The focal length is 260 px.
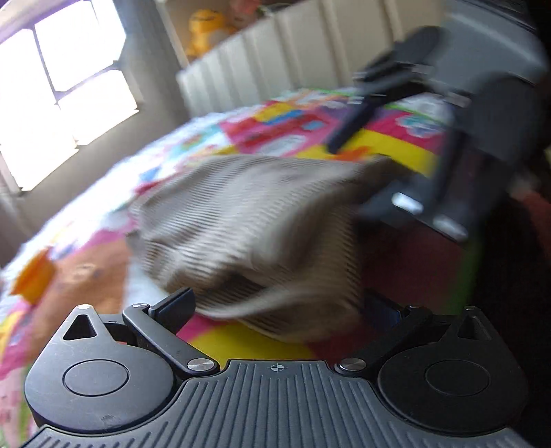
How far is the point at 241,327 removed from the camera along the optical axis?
171 mm

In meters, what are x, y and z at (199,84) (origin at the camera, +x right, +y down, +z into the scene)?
(-0.489, -0.875, 1.320)

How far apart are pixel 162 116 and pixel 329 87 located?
1.971m

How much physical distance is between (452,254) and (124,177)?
0.929 meters

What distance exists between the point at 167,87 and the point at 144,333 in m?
2.650

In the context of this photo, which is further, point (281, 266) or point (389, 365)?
point (281, 266)

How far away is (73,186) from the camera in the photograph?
1696 millimetres

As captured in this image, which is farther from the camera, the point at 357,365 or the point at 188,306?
the point at 188,306

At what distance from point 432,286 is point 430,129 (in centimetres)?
26.6

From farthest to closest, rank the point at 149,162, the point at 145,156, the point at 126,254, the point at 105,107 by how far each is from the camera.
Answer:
1. the point at 105,107
2. the point at 145,156
3. the point at 149,162
4. the point at 126,254

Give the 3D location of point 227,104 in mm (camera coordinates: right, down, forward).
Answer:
(-284, -662, 1224)

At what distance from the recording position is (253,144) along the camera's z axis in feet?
1.502

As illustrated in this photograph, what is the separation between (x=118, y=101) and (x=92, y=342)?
263.6 cm

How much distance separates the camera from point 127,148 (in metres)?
1.960

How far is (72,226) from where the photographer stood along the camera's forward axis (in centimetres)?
59.7

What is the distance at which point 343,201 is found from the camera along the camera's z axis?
154mm

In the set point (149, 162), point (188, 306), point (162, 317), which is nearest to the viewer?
point (162, 317)

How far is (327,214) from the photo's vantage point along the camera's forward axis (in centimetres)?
14.9

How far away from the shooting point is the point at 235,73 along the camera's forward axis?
1028 mm

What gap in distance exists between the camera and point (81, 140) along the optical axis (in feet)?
5.662

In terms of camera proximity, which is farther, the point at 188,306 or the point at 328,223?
the point at 328,223

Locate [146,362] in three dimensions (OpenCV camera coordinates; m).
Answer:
(-0.037, 0.036, 0.058)

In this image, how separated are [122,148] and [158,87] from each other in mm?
680
